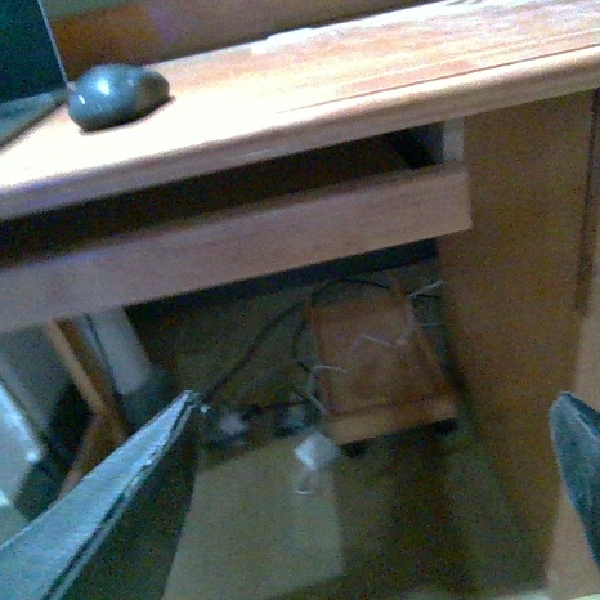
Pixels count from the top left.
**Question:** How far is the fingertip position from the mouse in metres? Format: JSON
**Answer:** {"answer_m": 0.358}

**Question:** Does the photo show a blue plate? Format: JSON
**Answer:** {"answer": false}

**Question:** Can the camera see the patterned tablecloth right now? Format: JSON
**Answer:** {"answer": false}

